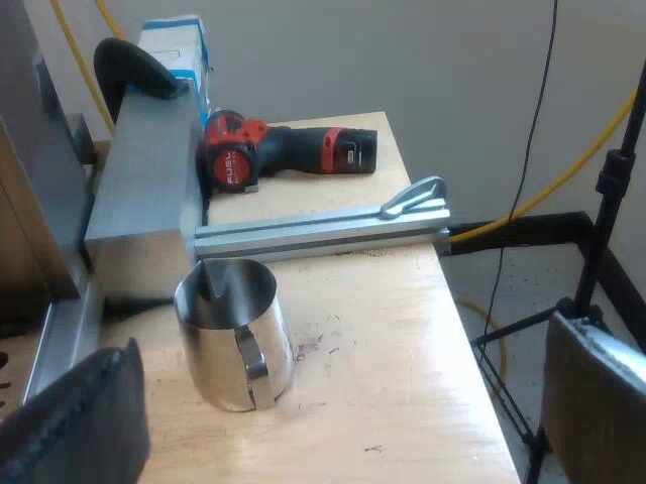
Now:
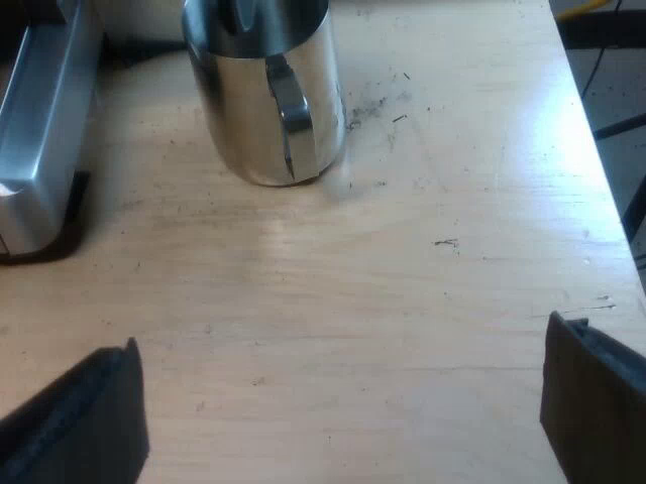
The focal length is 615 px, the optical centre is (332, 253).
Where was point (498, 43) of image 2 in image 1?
[402, 289]
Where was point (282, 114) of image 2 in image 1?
[246, 366]
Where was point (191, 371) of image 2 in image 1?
out of view
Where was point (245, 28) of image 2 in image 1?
[217, 296]
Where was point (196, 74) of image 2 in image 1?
[183, 336]
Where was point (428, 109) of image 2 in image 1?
[354, 342]
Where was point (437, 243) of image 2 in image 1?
[367, 450]
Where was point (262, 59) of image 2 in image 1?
[232, 329]
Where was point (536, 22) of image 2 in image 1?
[428, 272]
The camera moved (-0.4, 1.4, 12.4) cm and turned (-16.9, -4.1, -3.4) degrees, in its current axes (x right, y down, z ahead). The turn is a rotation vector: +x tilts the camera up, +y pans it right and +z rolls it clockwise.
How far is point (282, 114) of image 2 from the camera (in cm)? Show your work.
Same point in image 1: (246, 366)
Lens distortion: small
Without the rotation = (246, 366) rotated by (16.9, 4.1, 3.4) degrees = (290, 179)
Shift in y = 179 - 114 = 65 px
Pixels from centre = 179 - 253 = -74 px
Depth = (focal length * move down - pixels from centre * move ahead) / shift = (615 * 1.4 - (-74) * 12.4) / 65 = (861 - (-917.6)) / 65 = 1778.6 / 65 = 27.4 cm
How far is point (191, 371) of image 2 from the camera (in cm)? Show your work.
Same point in image 1: out of view, so can't triangulate
Depth by eye ~ 29.6 cm
